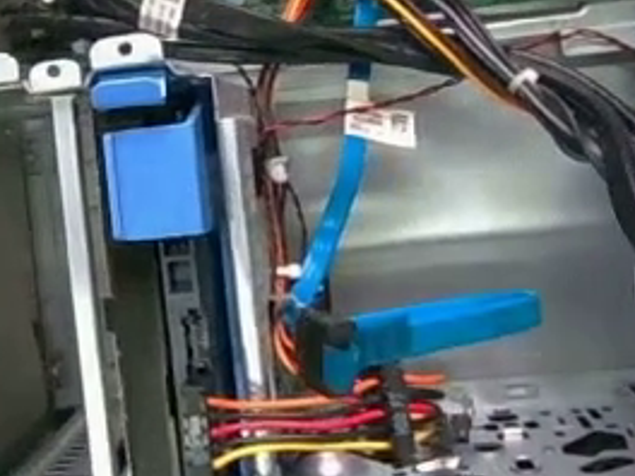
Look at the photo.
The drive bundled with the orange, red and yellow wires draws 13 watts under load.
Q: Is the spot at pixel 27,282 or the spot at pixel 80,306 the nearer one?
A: the spot at pixel 80,306
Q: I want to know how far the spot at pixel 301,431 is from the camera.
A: 0.232 m
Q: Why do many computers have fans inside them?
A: Fans move air through the computer to carry heat away from its parts.
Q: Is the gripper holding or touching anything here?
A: Nothing visible; no gripper is in view
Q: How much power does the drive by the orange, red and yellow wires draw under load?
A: It draws 13 watts under load.
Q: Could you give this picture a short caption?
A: Cables inside an open computer case
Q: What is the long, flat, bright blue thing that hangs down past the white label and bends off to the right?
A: It looks like a flat data cable, probably a SATA cable.
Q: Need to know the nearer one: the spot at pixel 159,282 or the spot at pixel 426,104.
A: the spot at pixel 159,282
